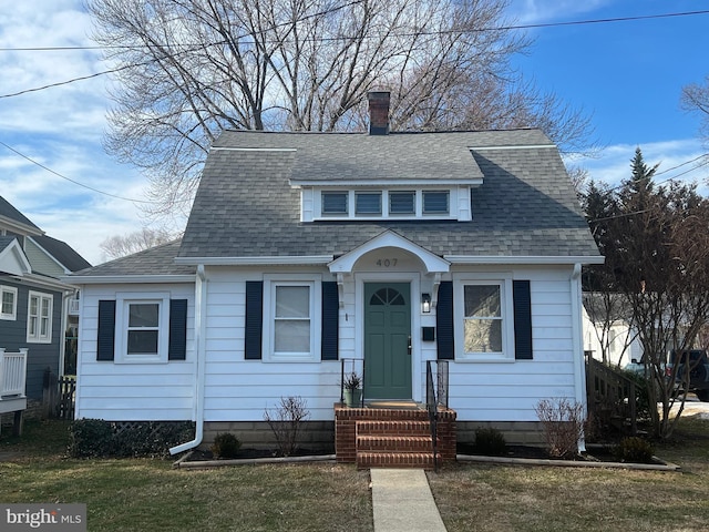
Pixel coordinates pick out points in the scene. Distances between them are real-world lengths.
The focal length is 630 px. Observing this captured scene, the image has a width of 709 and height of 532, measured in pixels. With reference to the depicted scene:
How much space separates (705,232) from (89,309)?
1109 cm

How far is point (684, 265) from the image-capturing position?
1134 cm

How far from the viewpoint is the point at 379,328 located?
10.9 metres

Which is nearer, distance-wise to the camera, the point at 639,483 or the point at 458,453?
the point at 639,483

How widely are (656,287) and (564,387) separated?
287 centimetres

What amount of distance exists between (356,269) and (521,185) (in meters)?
3.84

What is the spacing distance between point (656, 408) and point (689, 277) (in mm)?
2768

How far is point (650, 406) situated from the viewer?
12.3 m

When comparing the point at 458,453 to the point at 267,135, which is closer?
the point at 458,453

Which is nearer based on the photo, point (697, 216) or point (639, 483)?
point (639, 483)

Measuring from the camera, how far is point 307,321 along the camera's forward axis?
35.8 ft

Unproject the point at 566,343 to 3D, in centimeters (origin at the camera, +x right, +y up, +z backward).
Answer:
(360, -131, -1063)

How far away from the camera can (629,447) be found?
964 cm

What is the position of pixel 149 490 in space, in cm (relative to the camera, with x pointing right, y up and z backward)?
(-262, -286, -799)

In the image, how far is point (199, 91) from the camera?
22.8m

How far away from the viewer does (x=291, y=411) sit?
405 inches

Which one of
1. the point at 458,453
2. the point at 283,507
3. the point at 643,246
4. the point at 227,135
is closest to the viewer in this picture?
the point at 283,507

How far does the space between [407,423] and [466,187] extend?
4.53 metres

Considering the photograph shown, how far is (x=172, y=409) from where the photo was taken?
11.0 metres

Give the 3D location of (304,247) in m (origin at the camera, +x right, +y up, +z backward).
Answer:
(-0.87, 0.32, -10.85)

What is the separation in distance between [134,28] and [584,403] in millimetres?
19090

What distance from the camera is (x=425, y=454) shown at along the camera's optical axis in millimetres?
8969

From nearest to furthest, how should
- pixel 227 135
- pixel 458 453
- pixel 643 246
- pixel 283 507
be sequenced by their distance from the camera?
pixel 283 507 < pixel 458 453 < pixel 643 246 < pixel 227 135
